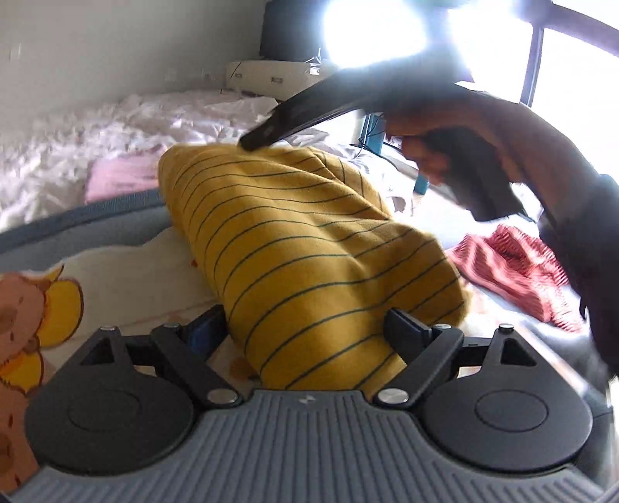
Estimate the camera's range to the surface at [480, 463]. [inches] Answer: 1.4in
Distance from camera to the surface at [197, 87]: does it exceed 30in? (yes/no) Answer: yes
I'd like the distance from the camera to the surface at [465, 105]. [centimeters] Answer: 14.2cm
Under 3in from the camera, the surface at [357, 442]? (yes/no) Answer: yes
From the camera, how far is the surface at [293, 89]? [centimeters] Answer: 114.8cm
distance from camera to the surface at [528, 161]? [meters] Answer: 0.141m
